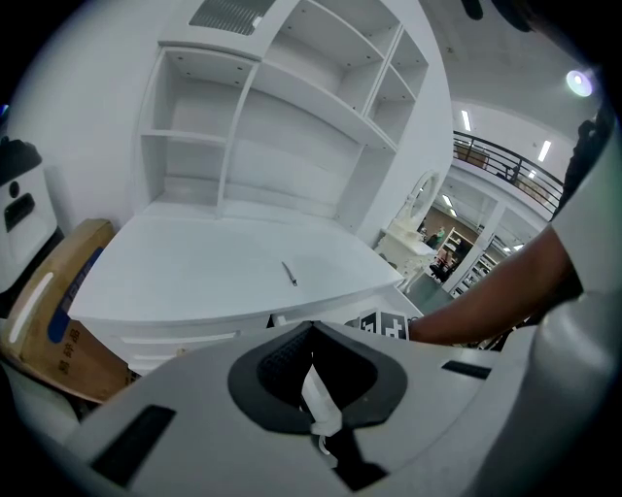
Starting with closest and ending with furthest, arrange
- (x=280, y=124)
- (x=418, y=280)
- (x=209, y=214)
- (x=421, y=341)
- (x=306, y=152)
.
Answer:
1. (x=421, y=341)
2. (x=209, y=214)
3. (x=280, y=124)
4. (x=306, y=152)
5. (x=418, y=280)

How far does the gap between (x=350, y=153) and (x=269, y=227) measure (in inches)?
26.17

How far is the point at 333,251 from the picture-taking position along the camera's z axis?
1.832 ft

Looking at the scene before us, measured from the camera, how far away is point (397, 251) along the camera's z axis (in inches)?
51.50

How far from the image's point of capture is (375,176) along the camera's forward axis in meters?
0.72

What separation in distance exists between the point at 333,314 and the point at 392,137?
0.89 metres

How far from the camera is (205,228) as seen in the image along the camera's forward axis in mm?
382

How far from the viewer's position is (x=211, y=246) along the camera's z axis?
0.33m

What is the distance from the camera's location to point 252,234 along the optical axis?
45.1cm

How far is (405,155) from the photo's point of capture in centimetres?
90.4

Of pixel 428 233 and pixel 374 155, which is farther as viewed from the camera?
pixel 428 233

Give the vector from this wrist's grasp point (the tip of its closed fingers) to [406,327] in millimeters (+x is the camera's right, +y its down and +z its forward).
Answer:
(156, 78, 95)

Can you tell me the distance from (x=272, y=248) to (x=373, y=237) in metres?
1.26

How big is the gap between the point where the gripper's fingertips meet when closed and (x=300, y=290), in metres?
0.22

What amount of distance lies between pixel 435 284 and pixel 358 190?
3.59 metres

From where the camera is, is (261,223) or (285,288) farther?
(261,223)

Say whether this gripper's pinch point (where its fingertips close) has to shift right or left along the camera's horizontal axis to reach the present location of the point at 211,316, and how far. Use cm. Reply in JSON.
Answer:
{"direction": "left", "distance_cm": 16.6}

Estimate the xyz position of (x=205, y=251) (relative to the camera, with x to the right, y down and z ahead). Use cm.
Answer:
(-24.8, 0.4, 30.9)

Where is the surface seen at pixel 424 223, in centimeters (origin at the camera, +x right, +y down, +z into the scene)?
(396.0, -91.3, 429.7)

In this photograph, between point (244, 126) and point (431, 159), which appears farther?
point (431, 159)

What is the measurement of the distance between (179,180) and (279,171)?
45.8cm

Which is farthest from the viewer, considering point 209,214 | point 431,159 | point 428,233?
point 428,233

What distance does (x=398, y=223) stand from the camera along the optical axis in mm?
1407

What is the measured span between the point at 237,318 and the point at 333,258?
363 millimetres

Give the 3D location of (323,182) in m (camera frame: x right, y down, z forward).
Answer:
(0.079, -0.395, 0.804)

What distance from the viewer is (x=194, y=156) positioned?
0.45 meters

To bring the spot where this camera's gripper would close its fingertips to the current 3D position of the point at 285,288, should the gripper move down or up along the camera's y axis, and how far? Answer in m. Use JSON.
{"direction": "down", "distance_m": 0.032}
